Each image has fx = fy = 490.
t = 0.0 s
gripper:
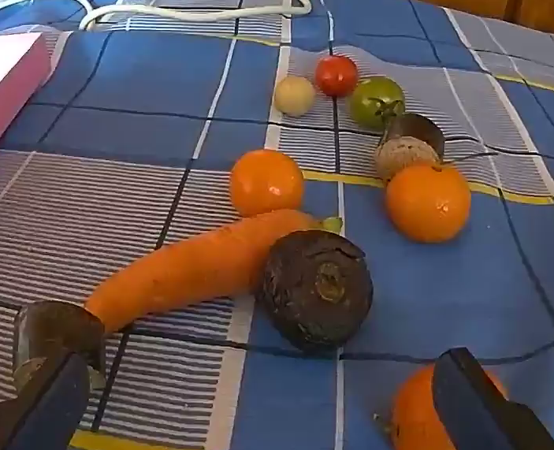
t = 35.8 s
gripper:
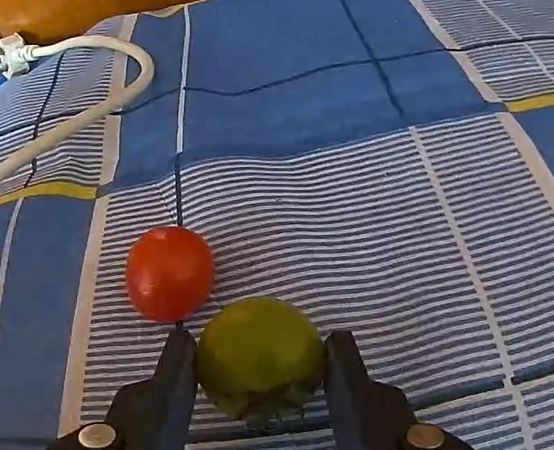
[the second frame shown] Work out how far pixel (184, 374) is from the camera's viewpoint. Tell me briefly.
Estimated at 10.4 cm.

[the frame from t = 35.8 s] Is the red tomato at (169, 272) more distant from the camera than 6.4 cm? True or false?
true

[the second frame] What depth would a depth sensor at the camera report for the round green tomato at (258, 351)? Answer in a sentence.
It's 11.3 cm away.

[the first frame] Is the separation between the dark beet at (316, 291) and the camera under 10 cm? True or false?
false

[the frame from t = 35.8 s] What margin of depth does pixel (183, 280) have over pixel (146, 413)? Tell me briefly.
By about 5.8 cm.

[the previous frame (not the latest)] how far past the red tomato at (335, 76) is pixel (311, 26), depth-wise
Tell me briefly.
7.6 cm farther.

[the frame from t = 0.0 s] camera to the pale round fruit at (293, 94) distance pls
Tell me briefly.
About 28.8 cm.

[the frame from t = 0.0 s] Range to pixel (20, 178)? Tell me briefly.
23.3 cm or so.

